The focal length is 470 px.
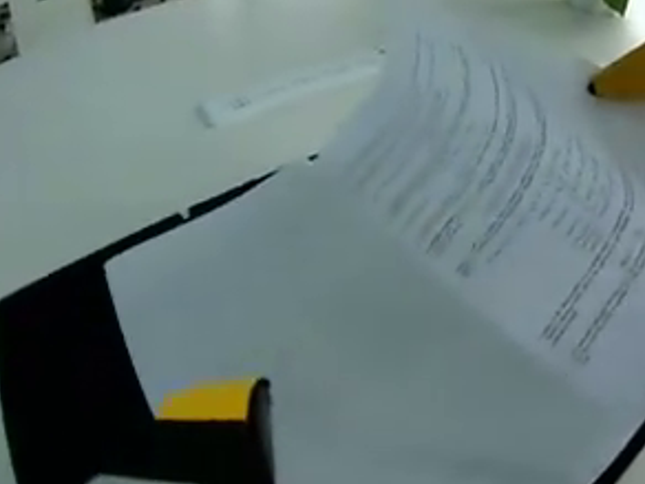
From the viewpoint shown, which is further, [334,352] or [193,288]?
[193,288]

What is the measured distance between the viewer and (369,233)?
0.999 ft

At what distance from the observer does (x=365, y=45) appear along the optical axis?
0.580 meters

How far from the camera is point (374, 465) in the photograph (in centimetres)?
20.2

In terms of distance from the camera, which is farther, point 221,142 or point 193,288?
point 221,142

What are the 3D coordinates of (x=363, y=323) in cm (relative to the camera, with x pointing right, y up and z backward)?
(2.1, -4.6, -25.9)

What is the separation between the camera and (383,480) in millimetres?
195

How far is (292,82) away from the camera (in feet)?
1.668

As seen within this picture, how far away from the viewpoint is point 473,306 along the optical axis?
0.252 m

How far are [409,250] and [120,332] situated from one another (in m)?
0.197

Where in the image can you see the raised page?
(540,191)

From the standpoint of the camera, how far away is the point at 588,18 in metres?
0.650

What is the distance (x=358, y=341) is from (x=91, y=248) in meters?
0.228

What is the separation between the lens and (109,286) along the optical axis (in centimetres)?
30.9

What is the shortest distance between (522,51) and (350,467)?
8.17 inches

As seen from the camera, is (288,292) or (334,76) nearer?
(288,292)

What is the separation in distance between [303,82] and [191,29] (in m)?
0.333

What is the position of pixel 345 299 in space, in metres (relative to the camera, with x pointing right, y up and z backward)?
(0.013, -0.033, -0.273)
